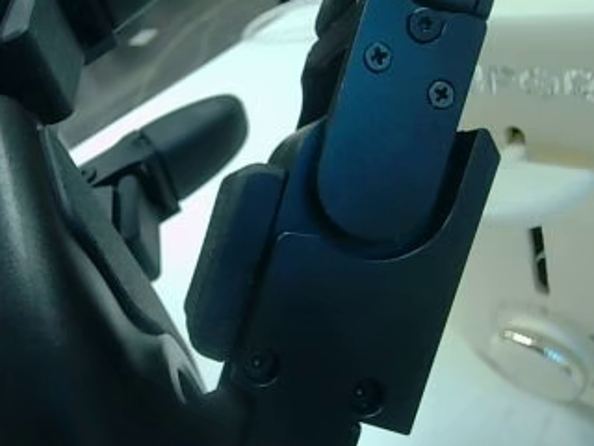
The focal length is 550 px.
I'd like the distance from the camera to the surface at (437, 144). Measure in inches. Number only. 3.0
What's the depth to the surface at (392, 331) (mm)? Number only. 76
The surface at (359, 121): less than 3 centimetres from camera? No.
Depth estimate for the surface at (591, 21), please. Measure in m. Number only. 0.106
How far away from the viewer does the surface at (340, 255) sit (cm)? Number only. 7.4
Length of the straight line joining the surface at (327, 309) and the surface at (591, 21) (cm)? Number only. 7.4
